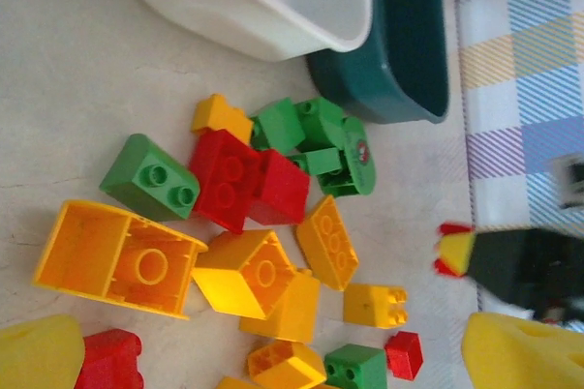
Q1. Relative to the green brick at (145, 179), tell me if the white container at (268, 8) is right or left in the image.
A1. right

Q2. From the gripper's fingertips, is the large orange-yellow brick at (286, 368) farther than 6 centimetres away in a straight line? Reply YES or NO.
A2. YES

Q3. Does a 3 centimetres forward stroke of the gripper carry the fingertips past the green brick at (145, 179)? Reply YES or NO.
A3. NO

Q4. Measured from the large orange-yellow brick at (286, 368), is the white container at (268, 8) up or down in the camera frame?
A4. up

